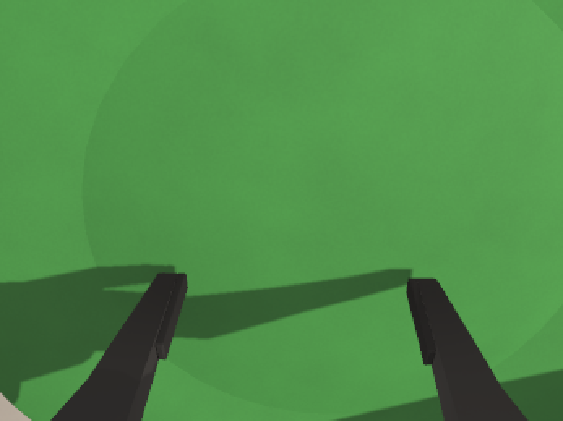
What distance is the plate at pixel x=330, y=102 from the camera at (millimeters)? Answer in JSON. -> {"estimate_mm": 118}
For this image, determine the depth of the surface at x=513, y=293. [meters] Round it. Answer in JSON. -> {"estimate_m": 0.15}
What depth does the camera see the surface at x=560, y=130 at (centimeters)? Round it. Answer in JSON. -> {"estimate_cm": 12}
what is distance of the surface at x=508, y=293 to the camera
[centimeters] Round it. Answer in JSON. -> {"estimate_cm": 15}
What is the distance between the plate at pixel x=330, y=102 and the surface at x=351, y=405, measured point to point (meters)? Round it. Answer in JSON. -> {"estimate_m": 0.11}
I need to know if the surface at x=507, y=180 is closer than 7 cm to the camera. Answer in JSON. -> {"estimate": false}
